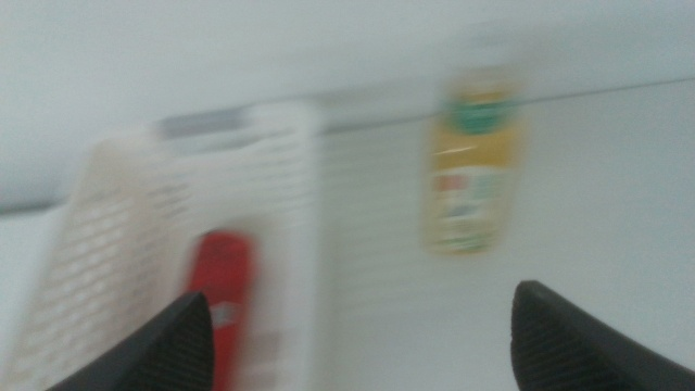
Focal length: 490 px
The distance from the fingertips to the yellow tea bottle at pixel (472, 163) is 22.4 cm.
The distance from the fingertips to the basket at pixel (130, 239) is 33.3 cm.
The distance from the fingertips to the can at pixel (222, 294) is 31.5 cm.
